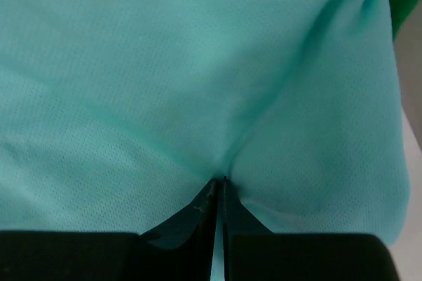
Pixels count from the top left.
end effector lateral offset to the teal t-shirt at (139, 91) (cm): 4.1 to the left
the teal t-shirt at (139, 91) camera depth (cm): 14.1
